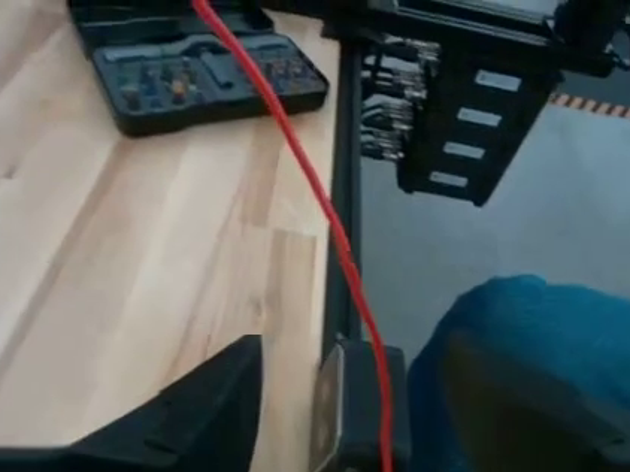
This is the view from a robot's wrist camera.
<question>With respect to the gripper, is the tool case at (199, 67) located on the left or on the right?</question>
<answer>Left</answer>
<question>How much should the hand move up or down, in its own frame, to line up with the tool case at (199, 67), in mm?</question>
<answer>76 millimeters up</answer>
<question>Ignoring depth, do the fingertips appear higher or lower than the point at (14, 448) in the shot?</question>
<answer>Higher</answer>
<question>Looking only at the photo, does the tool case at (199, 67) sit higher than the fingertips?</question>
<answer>Yes</answer>
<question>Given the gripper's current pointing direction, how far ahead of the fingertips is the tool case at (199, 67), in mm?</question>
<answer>Approx. 281 millimeters</answer>
